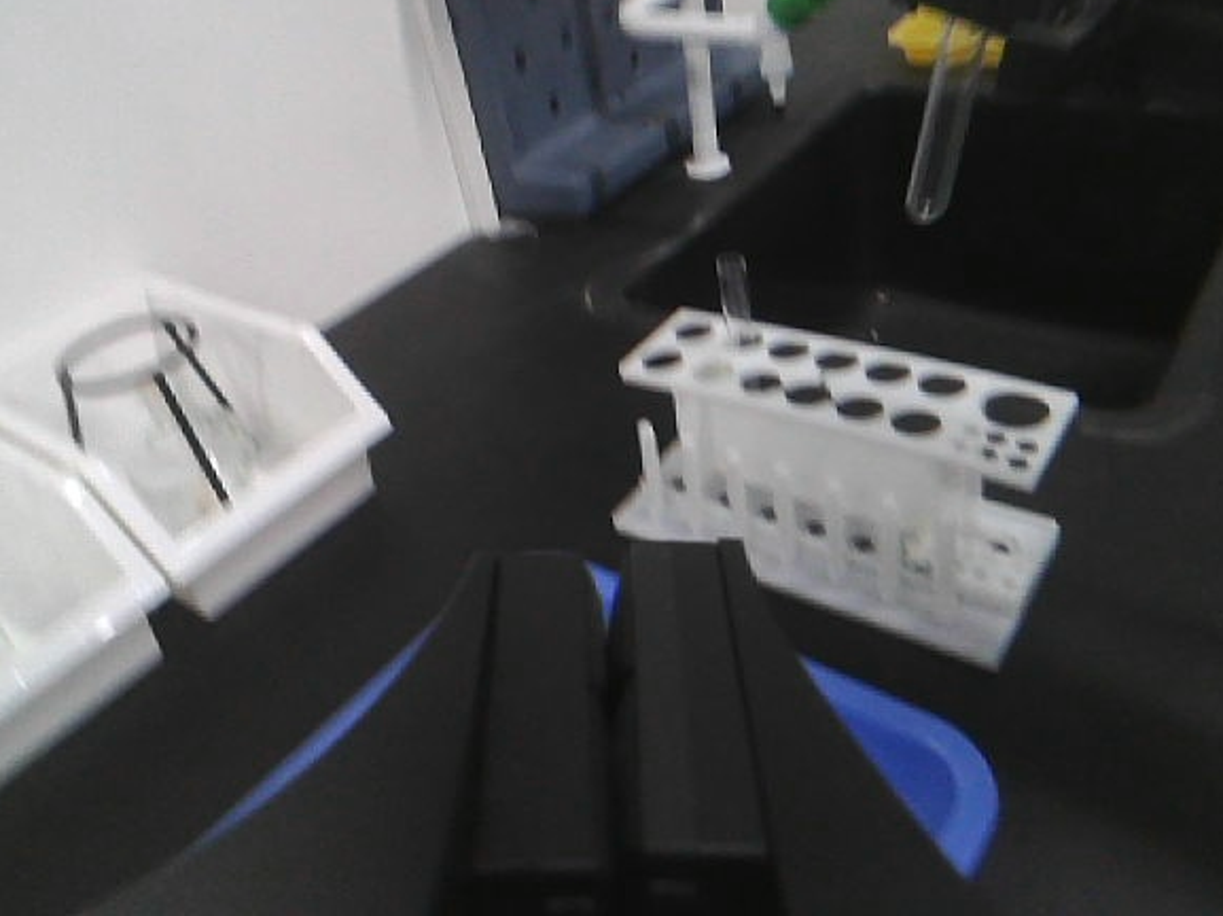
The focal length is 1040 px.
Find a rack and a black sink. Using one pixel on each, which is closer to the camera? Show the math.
Rack: pixel (859, 471), depth ≈ 52.0 cm
Black sink: pixel (1050, 217), depth ≈ 106.0 cm
Compare the depths: 52.0 < 106.0
Closer to the camera: rack
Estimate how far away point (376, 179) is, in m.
0.902
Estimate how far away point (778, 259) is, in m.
1.047
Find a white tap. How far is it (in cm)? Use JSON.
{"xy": [711, 26], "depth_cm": 80.4}
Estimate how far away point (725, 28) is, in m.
0.795
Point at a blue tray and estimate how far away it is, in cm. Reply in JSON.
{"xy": [901, 747], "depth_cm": 43.8}
